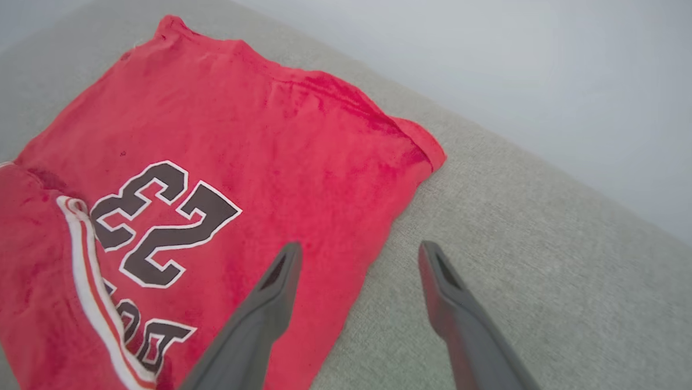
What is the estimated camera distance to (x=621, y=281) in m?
0.200

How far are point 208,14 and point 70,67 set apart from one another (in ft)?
0.552

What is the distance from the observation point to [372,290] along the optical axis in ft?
0.625

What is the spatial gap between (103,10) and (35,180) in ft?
0.975

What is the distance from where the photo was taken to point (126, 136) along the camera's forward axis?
258 mm

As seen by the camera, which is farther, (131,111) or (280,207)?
(131,111)

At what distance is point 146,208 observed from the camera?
8.57 inches

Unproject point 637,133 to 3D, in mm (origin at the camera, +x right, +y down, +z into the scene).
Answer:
(320, -68, 300)

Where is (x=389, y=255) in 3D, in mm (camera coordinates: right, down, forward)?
(31, 42, 202)

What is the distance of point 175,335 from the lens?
17.3cm

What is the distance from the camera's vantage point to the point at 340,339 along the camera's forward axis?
177 millimetres

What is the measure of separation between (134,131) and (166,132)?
3.3cm

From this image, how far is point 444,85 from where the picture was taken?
40.9cm

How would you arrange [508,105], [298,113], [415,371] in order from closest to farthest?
[415,371] → [298,113] → [508,105]

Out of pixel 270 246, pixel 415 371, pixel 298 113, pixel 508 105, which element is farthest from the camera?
pixel 508 105

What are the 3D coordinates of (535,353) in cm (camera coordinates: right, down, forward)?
(11.8, 9.9, 17.3)

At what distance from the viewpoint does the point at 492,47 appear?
333 mm

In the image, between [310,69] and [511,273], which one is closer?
[511,273]

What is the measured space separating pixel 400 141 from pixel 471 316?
0.626ft

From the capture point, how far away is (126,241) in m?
0.204

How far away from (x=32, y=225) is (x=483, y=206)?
342 mm

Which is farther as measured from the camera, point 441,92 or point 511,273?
point 441,92

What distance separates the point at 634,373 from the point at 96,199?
39.8 cm
